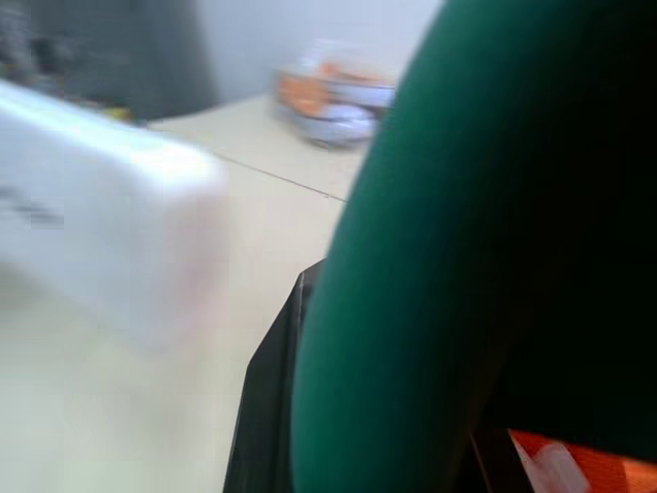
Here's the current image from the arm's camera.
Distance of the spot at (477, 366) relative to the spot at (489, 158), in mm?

29 mm.

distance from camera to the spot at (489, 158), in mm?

54 mm.

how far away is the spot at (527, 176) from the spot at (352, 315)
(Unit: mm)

30 mm.

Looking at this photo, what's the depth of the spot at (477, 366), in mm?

59 mm.

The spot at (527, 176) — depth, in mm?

52 mm.

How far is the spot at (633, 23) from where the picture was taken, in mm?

41 mm.

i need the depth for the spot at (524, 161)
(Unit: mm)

52 mm.

